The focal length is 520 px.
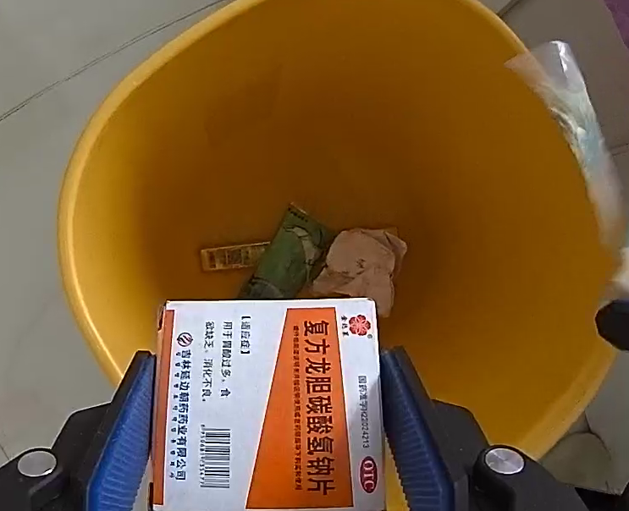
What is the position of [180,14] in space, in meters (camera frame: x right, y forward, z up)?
(-0.152, 0.543, 0.279)

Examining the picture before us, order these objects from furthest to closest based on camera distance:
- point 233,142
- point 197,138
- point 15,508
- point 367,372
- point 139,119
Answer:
point 233,142 > point 197,138 > point 139,119 > point 367,372 > point 15,508

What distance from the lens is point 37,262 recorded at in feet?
1.686

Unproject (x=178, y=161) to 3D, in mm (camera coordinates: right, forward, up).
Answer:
(-74, 273, 51)

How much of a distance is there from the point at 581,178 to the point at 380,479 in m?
0.168

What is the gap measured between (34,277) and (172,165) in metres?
0.341

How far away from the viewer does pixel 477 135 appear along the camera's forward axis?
0.264 meters

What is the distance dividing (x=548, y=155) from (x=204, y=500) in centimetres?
20.4

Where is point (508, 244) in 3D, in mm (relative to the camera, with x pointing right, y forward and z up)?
(113, 288, 6)

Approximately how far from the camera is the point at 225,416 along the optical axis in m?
0.104

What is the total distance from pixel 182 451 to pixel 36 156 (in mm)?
523

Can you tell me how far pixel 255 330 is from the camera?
11.4 centimetres

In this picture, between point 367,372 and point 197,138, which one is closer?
point 367,372

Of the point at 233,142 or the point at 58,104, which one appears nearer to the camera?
the point at 233,142

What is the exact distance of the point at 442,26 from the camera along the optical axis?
0.210 meters

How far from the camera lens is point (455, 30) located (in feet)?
0.679

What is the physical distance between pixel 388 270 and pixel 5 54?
505 mm

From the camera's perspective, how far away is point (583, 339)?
21.1 centimetres

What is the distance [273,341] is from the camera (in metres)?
0.113

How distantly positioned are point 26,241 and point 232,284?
28.1 cm

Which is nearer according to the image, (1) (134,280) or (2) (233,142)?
(1) (134,280)

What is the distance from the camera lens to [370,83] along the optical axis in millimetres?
286

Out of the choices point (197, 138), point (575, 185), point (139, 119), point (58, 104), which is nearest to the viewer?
point (139, 119)
